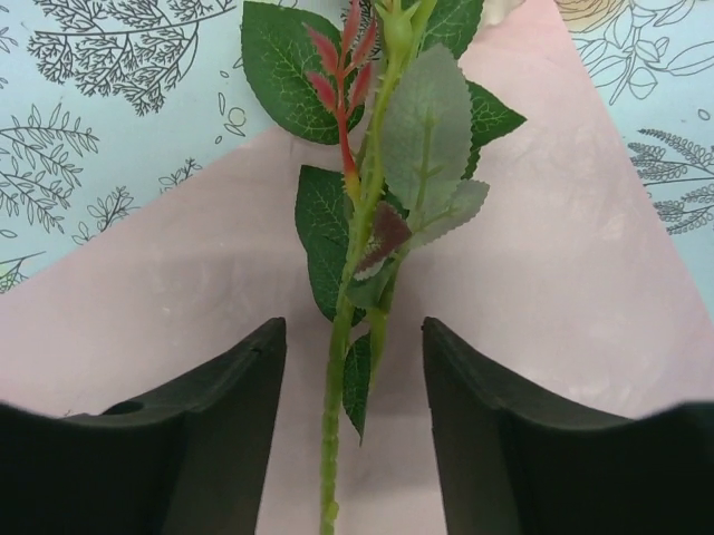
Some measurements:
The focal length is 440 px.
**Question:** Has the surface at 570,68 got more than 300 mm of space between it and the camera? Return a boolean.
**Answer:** False

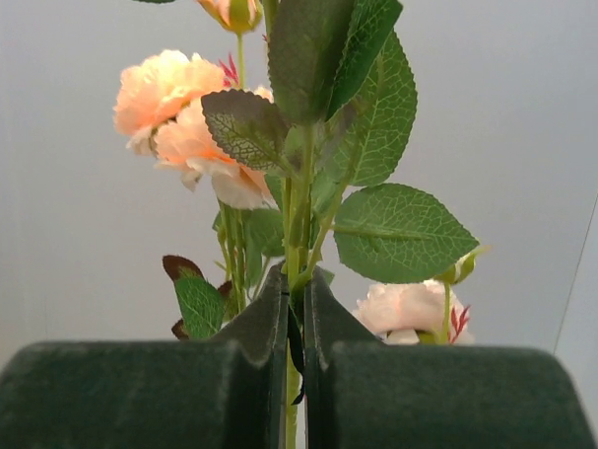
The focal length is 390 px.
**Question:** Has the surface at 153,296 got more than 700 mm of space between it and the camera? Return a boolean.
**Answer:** False

